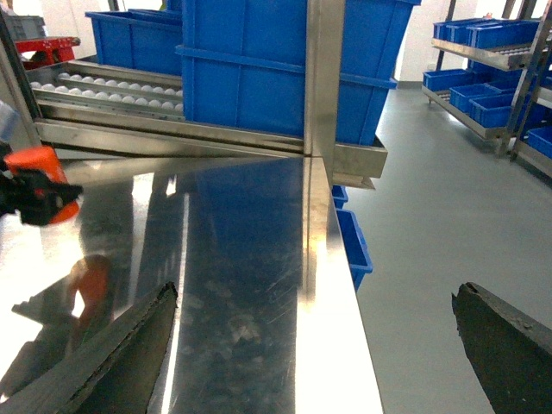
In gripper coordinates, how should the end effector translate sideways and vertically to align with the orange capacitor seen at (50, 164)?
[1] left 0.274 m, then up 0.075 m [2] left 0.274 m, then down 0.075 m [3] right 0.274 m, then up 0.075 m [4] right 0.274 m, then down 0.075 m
2
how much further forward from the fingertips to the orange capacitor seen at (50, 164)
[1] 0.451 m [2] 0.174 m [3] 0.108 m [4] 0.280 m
4
